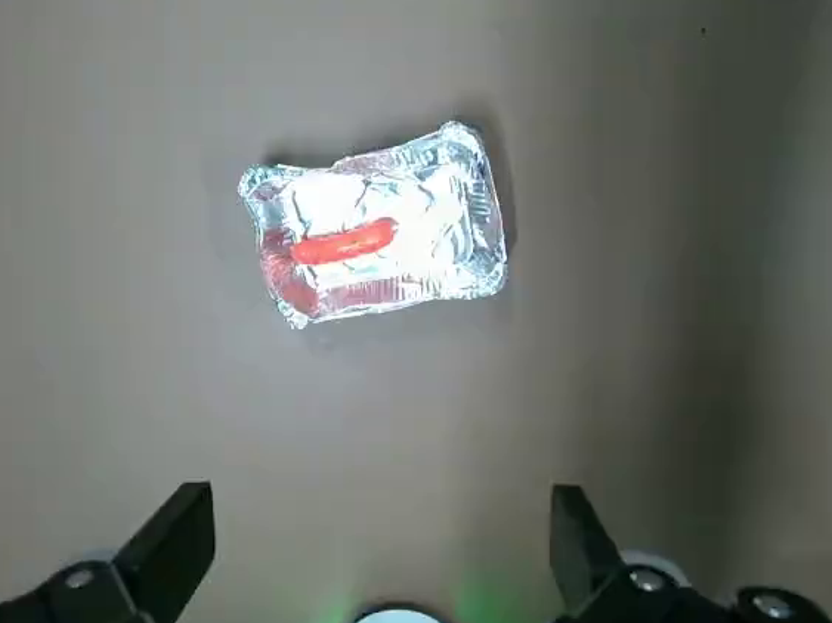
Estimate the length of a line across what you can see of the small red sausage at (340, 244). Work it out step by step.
Real span ≈ 10.2 cm
Edge pixels: (293, 257), (395, 230)
Span in the image = √((395 − 293)² + (257 − 230)²) = 106 px
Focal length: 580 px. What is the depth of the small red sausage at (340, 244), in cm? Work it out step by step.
Distance = focal length × real span ÷ span in the image = 580 × 10.2 ÷ 106 = 55.8 cm
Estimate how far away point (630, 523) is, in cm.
64.7
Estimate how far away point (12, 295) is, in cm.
58.9
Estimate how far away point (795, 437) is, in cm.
61.3
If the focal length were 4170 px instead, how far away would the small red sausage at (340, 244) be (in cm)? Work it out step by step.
Distance = focal length × real span ÷ span in the image = 4170 × 10.2 ÷ 106 = 401.3 cm
